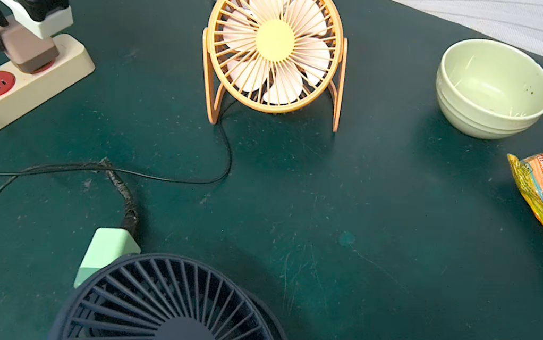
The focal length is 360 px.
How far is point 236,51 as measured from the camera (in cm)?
36.1

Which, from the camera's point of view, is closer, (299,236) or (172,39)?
(299,236)

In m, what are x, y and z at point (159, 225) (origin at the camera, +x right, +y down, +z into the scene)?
(-0.103, 0.049, 0.348)

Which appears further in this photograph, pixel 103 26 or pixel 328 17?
pixel 103 26

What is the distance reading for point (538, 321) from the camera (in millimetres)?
294

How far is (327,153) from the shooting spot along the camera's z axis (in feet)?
1.299

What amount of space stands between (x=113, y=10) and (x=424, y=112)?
45.9 cm

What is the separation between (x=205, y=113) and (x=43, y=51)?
181mm

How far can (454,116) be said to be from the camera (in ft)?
1.217

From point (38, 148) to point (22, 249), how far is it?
0.362 feet

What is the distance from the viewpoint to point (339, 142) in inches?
15.90

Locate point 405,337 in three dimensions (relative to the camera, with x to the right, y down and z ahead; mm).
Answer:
(113, 129, 290)

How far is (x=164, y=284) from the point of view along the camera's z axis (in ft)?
0.746

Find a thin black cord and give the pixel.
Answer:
[88, 170]

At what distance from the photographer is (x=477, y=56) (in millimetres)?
407

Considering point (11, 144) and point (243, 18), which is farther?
point (11, 144)

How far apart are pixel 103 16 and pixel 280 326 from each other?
1.558ft

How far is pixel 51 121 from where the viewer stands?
42.1cm
